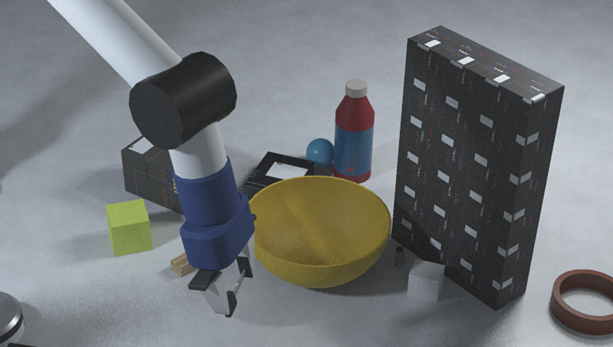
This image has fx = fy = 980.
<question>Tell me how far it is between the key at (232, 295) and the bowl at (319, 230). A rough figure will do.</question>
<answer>0.3 m</answer>
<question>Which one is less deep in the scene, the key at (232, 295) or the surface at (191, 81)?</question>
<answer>the surface at (191, 81)</answer>
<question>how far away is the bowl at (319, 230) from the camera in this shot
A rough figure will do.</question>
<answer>1.3 m</answer>
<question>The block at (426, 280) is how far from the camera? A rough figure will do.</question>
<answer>1.2 m</answer>
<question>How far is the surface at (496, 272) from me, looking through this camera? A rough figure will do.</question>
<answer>1.2 m</answer>
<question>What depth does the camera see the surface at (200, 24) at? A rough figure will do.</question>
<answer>1.8 m</answer>
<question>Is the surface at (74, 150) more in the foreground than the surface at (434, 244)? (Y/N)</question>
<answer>N</answer>
